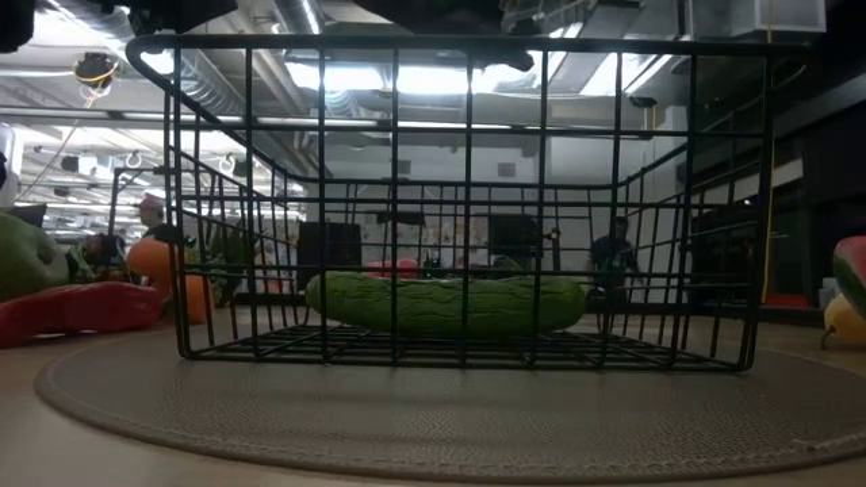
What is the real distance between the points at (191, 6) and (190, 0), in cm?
0.6
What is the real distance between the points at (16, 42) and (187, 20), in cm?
15.3
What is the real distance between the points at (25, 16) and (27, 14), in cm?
0.4
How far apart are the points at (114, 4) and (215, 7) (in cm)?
11.3
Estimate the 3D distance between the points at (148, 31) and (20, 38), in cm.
11.7
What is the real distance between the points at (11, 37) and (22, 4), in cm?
4.8
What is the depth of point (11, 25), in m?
0.392
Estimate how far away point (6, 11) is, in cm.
38.4
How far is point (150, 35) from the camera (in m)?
0.493
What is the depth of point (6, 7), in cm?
38.3
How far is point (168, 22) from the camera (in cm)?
49.4
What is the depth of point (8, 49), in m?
0.407
